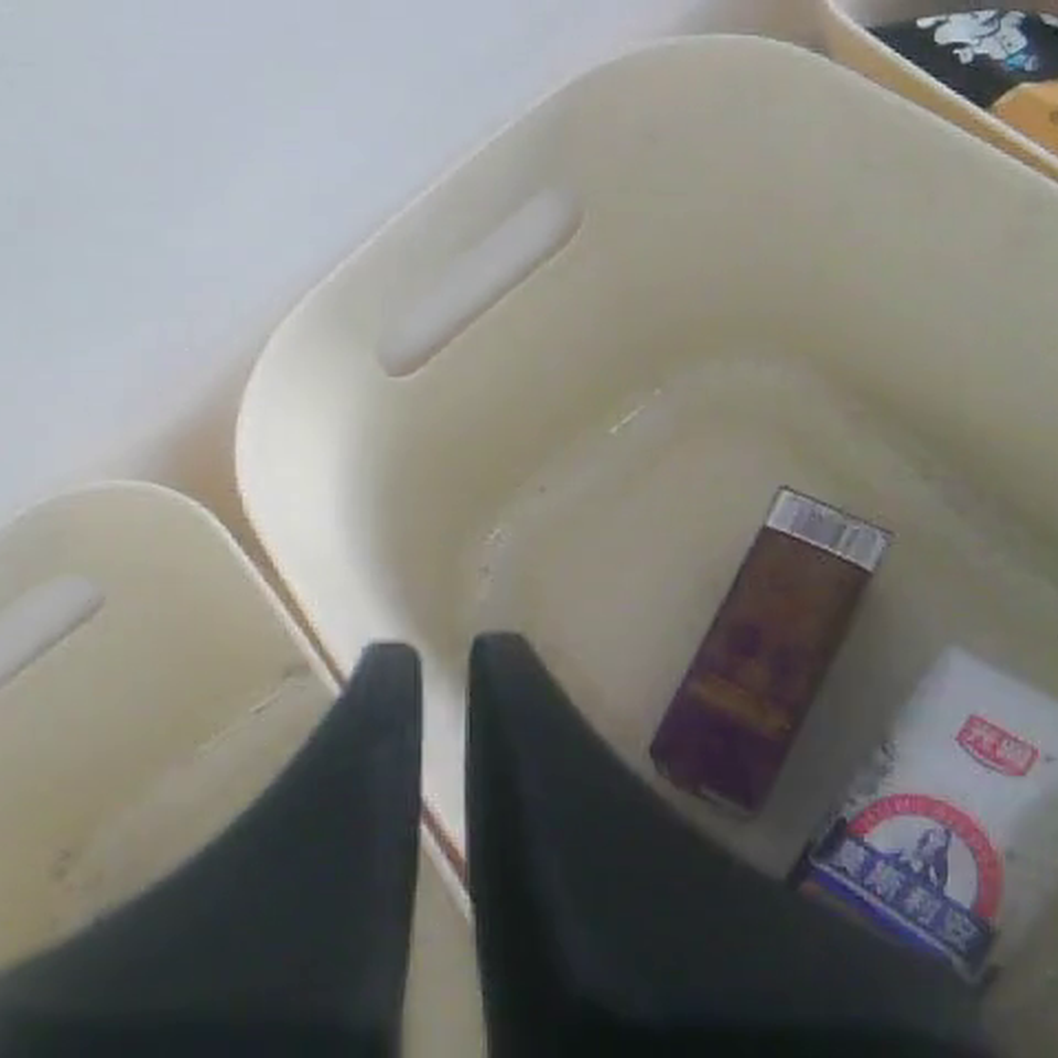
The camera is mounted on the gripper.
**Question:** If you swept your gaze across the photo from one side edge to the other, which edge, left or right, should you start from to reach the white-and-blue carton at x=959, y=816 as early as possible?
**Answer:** right

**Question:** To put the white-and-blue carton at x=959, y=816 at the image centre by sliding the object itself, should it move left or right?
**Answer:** left

